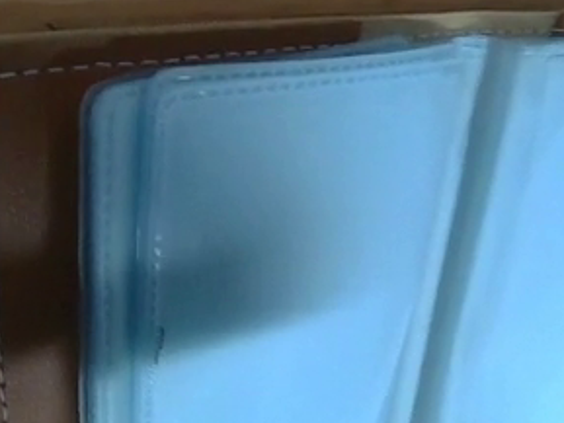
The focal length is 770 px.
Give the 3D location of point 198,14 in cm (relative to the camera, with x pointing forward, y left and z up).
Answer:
(9.7, 1.1, 2.5)

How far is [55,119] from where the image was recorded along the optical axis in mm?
85

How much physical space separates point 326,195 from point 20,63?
4.5 cm

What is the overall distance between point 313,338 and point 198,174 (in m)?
0.037

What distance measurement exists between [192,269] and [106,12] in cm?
3.4

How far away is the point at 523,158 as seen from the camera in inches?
5.24

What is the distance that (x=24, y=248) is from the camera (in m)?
0.089

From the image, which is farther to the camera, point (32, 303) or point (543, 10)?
point (543, 10)

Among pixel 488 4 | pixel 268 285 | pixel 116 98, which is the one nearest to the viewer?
pixel 116 98

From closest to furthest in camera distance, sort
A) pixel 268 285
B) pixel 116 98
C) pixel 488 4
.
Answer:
pixel 116 98 < pixel 268 285 < pixel 488 4

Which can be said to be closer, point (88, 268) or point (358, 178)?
point (88, 268)

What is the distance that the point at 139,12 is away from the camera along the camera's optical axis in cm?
9.2

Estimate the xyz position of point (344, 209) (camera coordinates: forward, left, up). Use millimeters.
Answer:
(110, -9, 0)

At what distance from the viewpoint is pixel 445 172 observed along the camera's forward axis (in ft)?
0.407

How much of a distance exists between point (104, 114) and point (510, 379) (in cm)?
10.6

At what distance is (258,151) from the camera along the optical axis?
96mm

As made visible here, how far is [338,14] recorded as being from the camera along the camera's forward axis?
0.111 meters

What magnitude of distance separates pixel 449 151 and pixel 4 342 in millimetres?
72

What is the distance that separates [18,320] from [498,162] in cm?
8.1

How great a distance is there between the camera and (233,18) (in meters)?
0.101

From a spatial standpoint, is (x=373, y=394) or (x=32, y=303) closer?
(x=32, y=303)

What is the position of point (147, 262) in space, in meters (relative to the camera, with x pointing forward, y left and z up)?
(0.093, 0.017, -0.006)

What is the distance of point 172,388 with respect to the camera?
0.104 meters
